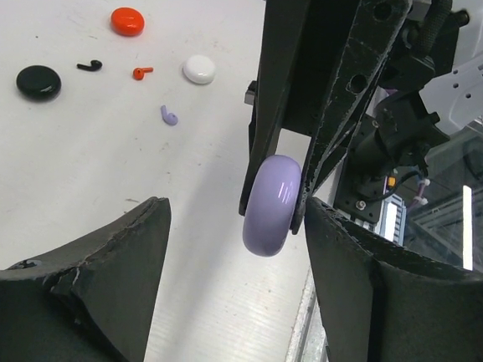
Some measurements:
1. Measure the width of the white round case seen at <199, 68> from the image.
(A) 51 mm
(B) 15 mm
(C) 28 mm
A
2. In this picture, how far from the camera is the lavender earbud seen at <169, 114>?
(A) 280 mm
(B) 445 mm
B
3. Measure the red earbud seen at <141, 72> to the lavender earbud seen at <169, 114>, straight line.
(A) 80 mm
(B) 148 mm
A
4. What's the grasp width for the red round case seen at <127, 19>?
(A) 20 mm
(B) 76 mm
(C) 31 mm
(D) 49 mm
D
5. Please compare the white round case seen at <199, 68> and the black round case seen at <38, 82> and say which is nearer to the camera.
(A) the black round case
(B) the white round case
A
6. Give the depth of the black earbud seen at <93, 67> relative to the camera.
(A) 450 mm
(B) 694 mm
(C) 292 mm
A
